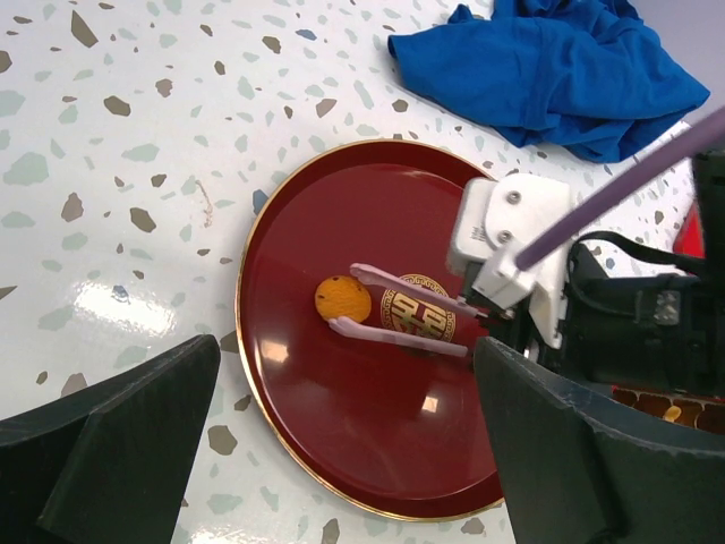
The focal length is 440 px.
Is the dark red plate at (381, 419) located up or down from the gold emblem at (403, 314), as seen in the picture?
=> Down.
The gripper stays where it is. In which sideways direction in the picture should the gold emblem at (403, 314) be moved to line up with it?
=> Left.
Which lateral direction should the end effector move to get clear of the dark red plate at (381, 419)?
=> Left.
